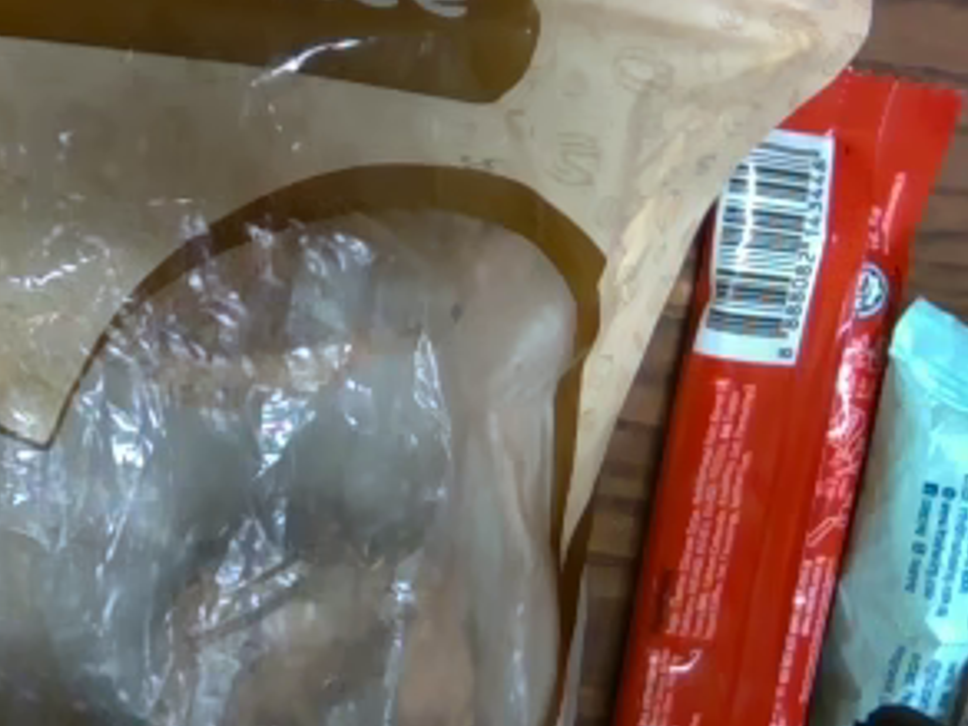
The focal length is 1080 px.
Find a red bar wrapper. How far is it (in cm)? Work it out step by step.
Position in the image: (820, 207)
Opposite edges: (658, 500), (842, 544)
Size in pixels = sqrt((842 - 658)^2 + (544 - 500)^2) = 189 px
Physical size ≈ 2.8 cm
Depth = focal length * physical size / size in pixels = 1080 * 2.8 / 189 = 16.0 cm
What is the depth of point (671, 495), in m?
0.158
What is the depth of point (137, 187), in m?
0.123
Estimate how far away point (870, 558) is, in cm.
15.5
